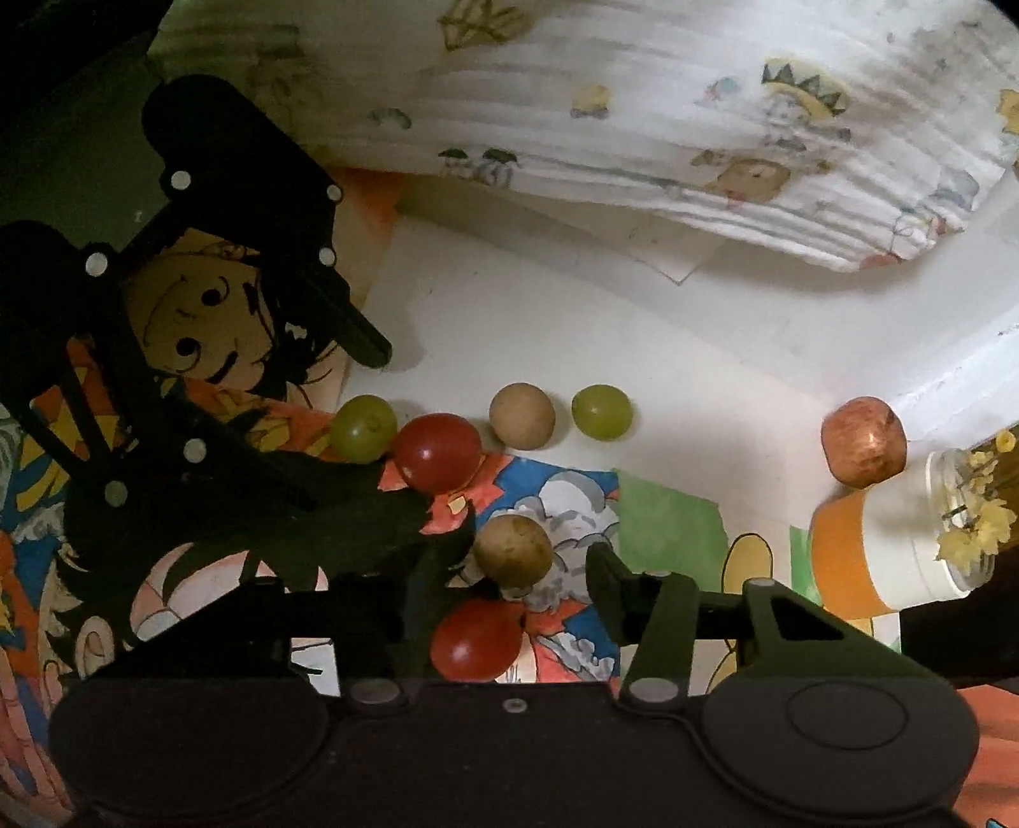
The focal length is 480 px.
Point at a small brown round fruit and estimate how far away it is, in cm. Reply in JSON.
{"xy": [511, 544], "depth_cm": 16.5}
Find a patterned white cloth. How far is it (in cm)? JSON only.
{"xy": [836, 133], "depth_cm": 12.2}
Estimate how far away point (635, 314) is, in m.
0.260
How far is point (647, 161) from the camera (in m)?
0.161
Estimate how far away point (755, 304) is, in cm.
25.0
